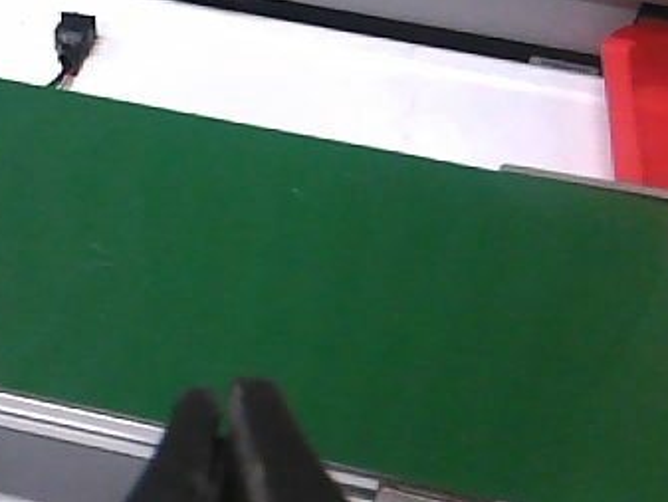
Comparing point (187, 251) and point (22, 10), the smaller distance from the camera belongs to point (187, 251).
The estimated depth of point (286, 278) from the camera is 0.35 metres.
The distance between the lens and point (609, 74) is 0.53 metres.
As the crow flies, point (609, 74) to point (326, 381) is 0.28 metres.
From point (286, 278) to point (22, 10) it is 0.29 metres.
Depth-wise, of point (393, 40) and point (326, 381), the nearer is point (326, 381).
